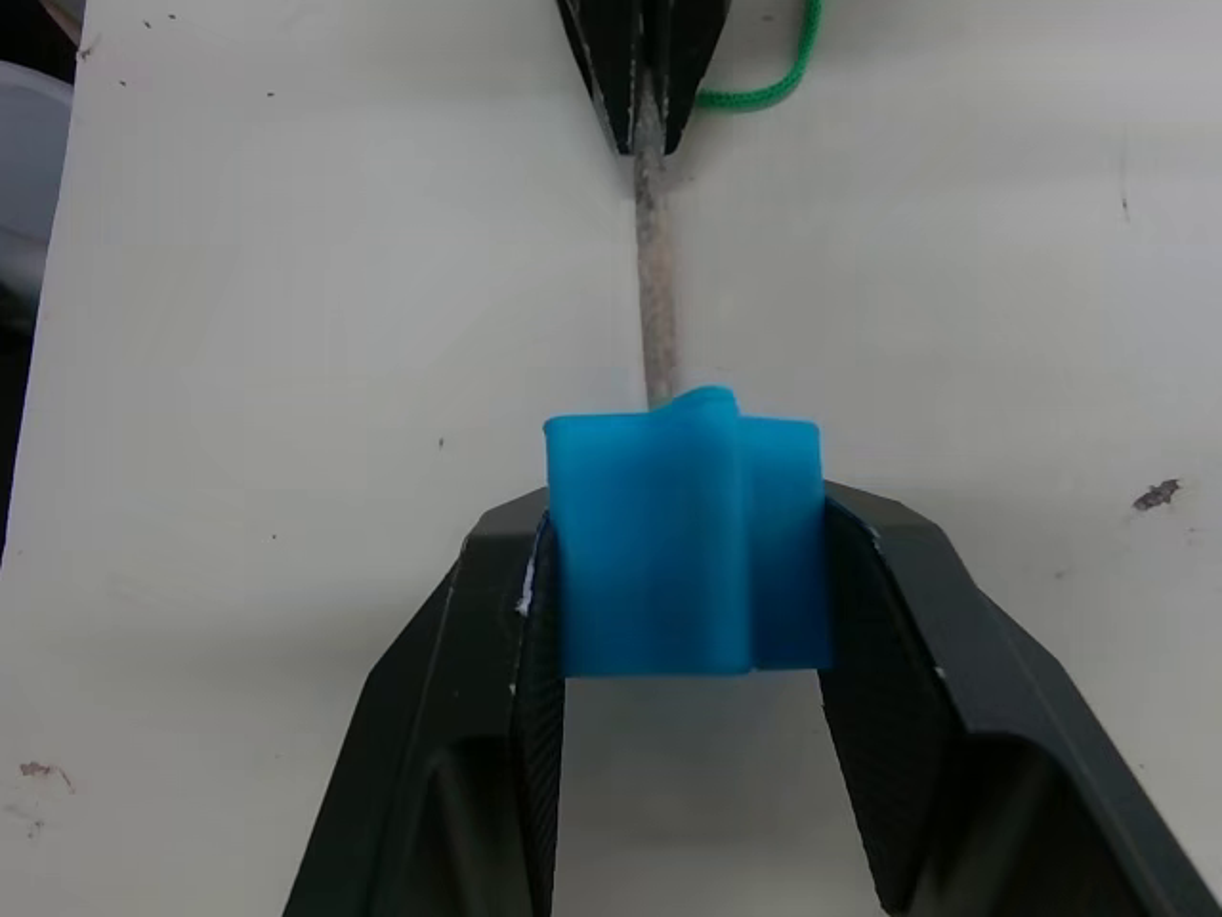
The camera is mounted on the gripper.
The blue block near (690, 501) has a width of 0.029 m.
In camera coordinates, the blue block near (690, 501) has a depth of 0.079 m.
